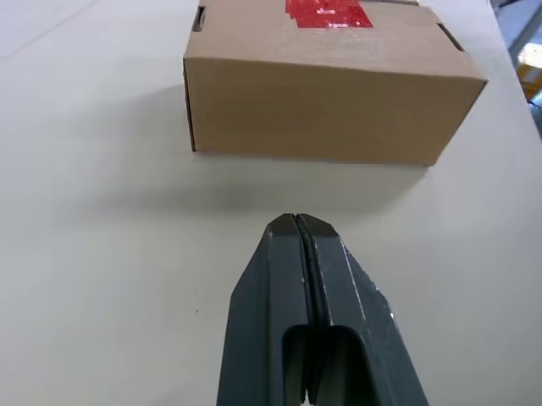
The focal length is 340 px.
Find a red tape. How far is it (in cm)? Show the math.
Pixel: (309, 13)
Opposite edges: (289, 14), (365, 14)
Span in the image = 365 - 289 = 76 px
Actual span ≈ 4.5 cm
Depth = focal length * actual span / span in the image = 340 * 4.5 / 76 = 20.1 cm
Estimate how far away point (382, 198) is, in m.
0.18
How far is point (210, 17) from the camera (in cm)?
17.8
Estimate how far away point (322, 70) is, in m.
0.15
